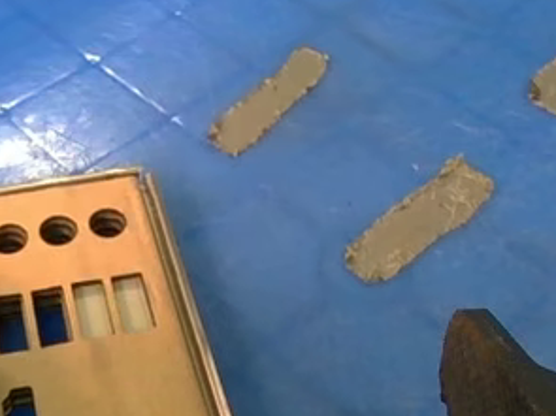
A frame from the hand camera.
[request] Tell me the distance from the viewpoint to the point at (196, 332). In centimeters, please.
[reply] around 16.5 centimeters
[request] Quick one: the point at (149, 413) or the point at (398, 232), which is farther out from the camera?
[reply] the point at (398, 232)
[request] If you measured from the camera, would the point at (259, 287) or the point at (494, 61) be closer?
[reply] the point at (259, 287)
